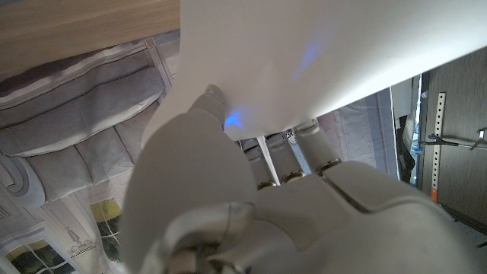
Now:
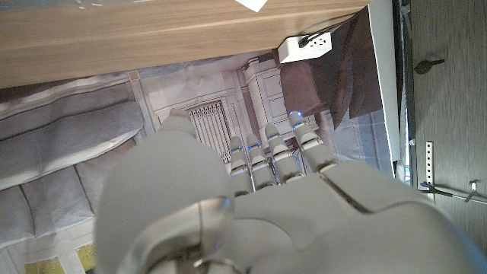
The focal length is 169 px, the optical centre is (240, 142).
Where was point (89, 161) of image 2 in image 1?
[124, 122]
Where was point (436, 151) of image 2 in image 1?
[448, 102]
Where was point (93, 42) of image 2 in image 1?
[120, 13]
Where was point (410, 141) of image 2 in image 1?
[422, 94]
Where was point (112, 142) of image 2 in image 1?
[141, 105]
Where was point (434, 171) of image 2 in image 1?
[444, 123]
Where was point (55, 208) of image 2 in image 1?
[104, 161]
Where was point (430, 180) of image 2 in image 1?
[438, 131]
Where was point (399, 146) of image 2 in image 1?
[410, 99]
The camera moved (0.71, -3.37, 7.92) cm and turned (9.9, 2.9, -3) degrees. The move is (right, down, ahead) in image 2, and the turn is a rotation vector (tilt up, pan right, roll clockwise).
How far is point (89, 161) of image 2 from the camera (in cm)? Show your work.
Same point in image 1: (124, 122)
Lens distortion: small
Corrected for the turn = (124, 122) rotated by (-9.9, -2.9, 3) degrees = (113, 145)
Parallax in x = 113 - 89 = 24 px
Pixels from centre = 113 - 240 = -127 px
Depth = (focal length * move right - pixels from centre * move ahead) / parallax = (169 * 0.71 - (-127) * 7.92) / 24 = (119.99 - (-1005.84)) / 24 = 1125.83 / 24 = 46.9 cm
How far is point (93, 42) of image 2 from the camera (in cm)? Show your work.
Same point in image 1: (120, 13)
Lens distortion: small, but non-square pixels can throw off triangulation
Depth: about 32.7 cm
